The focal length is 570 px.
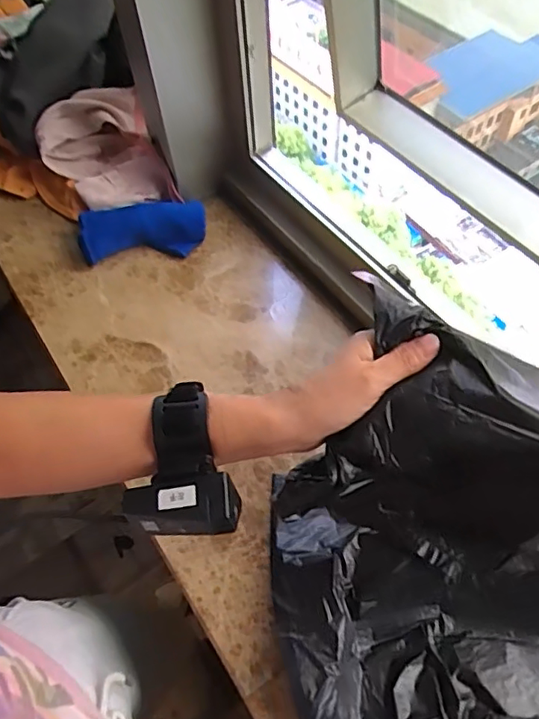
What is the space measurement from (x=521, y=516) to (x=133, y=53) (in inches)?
26.61

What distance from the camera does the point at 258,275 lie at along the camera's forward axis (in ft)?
2.089

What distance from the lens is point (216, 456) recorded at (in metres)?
0.371

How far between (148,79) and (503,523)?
0.665 m

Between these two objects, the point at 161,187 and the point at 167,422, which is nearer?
the point at 167,422

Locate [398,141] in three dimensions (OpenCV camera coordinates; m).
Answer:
(0.146, -0.249, 0.661)

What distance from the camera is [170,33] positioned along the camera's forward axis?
0.670m

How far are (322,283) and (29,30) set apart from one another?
487 mm

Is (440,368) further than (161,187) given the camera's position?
No

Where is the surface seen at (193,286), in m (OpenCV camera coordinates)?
(-0.084, -0.081, 0.629)

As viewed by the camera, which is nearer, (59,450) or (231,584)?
(59,450)

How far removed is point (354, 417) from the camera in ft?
1.184

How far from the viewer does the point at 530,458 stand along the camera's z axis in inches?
13.46

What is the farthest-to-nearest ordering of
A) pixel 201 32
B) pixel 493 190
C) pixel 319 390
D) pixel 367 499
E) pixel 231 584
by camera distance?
1. pixel 201 32
2. pixel 493 190
3. pixel 231 584
4. pixel 367 499
5. pixel 319 390

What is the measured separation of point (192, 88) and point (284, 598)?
635mm

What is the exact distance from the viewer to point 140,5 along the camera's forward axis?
609mm

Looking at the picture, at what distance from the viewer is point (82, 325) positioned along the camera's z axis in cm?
60.2

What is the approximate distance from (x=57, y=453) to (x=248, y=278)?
1.105ft

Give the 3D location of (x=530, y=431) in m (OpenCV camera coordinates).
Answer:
(0.149, 0.041, 0.337)

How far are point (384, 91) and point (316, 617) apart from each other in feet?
1.889

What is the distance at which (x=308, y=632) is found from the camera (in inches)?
16.00

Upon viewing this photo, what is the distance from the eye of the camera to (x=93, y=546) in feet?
4.307

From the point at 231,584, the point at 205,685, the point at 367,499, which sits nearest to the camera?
the point at 367,499
